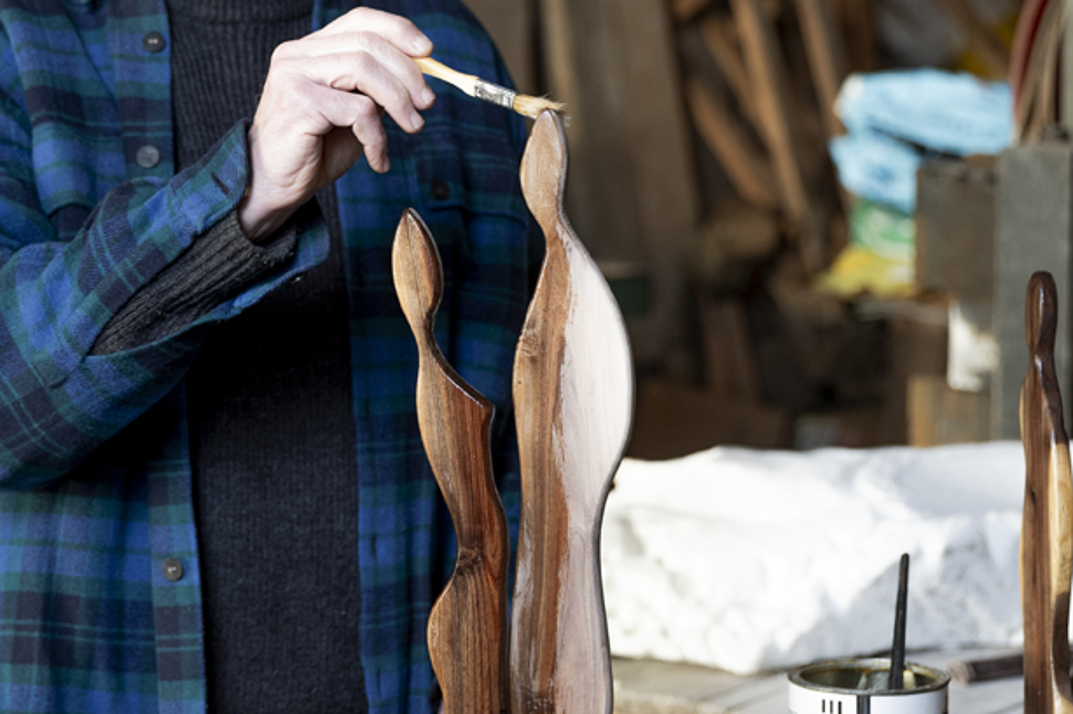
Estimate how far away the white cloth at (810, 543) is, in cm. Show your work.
Opposite edges: (603, 562), (1018, 554)
Physical span parallel to the image plane ≈ 37.5 cm
Span in pixels = √((1018 − 603)² + (562 − 554)²) = 415 px
Focal length ≈ 2130 px
Depth = focal length × physical span ÷ span in pixels = 2130 × 37.5 ÷ 415 = 192.5 cm
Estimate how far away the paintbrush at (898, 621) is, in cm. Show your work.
Opposite edges: (906, 553), (895, 690)
Physical span parallel to the image plane ≈ 8.6 cm
Span in pixels = √((906 − 895)² + (690 − 553)²) = 137 px
Depth = focal length × physical span ÷ span in pixels = 2130 × 8.6 ÷ 137 = 133.7 cm
